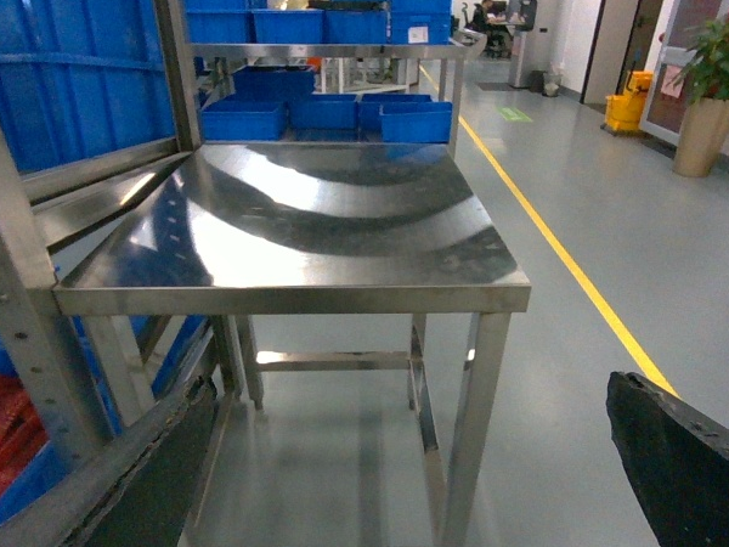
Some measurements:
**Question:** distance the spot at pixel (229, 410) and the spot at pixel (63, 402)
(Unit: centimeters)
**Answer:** roughly 83.0 centimeters

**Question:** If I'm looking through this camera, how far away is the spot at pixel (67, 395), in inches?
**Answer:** Its depth is about 22.8 inches.

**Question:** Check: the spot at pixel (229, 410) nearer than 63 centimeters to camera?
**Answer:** no

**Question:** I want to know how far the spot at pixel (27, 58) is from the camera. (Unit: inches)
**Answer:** The camera is 28.1 inches from the spot at pixel (27, 58).

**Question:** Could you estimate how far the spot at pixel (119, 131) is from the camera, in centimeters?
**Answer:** Estimated at 90.5 centimeters.

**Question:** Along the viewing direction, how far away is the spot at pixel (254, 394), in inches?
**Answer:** Somewhere near 55.6 inches.

